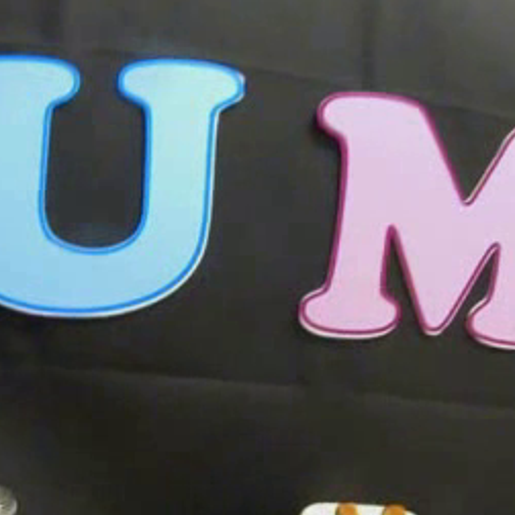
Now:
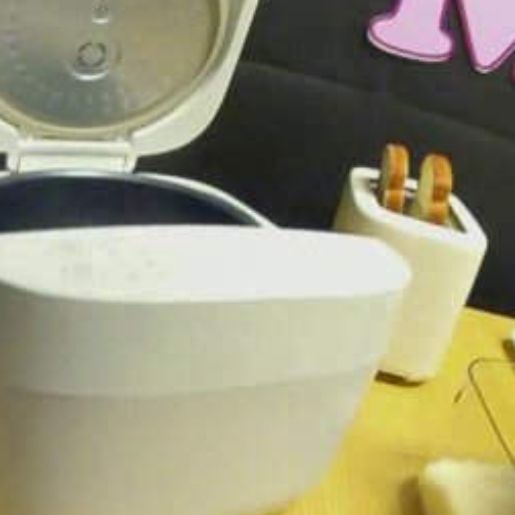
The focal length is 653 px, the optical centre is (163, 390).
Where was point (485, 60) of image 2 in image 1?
[435, 319]
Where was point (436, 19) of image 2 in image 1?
[376, 282]
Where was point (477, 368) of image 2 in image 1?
out of view
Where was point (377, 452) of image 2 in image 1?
out of view
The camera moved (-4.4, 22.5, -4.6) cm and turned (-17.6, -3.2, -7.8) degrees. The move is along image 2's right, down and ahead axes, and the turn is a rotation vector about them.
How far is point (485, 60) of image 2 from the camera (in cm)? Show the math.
Same point in image 1: (435, 319)
Lens distortion: too large to triangulate
Estimated depth ≈ 64.4 cm
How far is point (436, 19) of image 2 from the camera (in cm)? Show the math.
Same point in image 1: (376, 282)
Lens distortion: too large to triangulate
Estimated depth ≈ 62.4 cm
